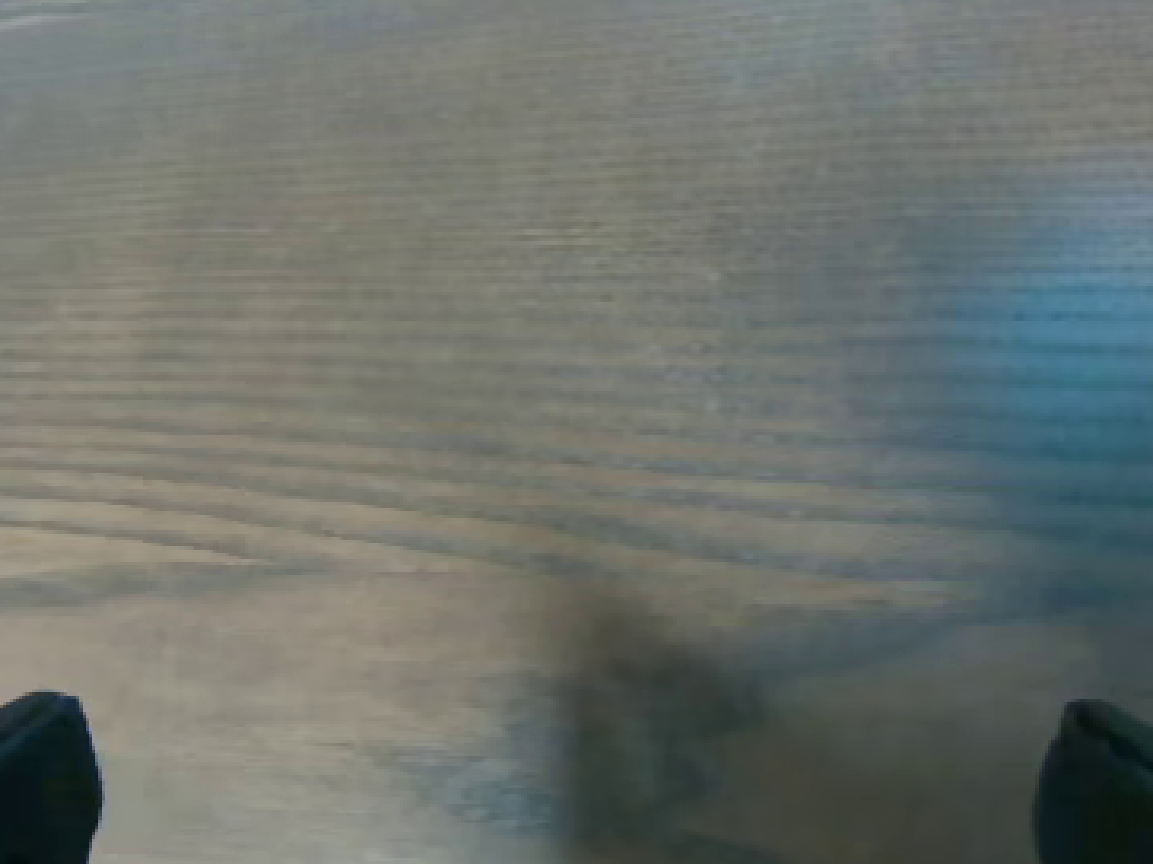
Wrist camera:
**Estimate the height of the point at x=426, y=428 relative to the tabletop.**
about 0.0 centimetres

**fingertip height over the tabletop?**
about 8.9 centimetres

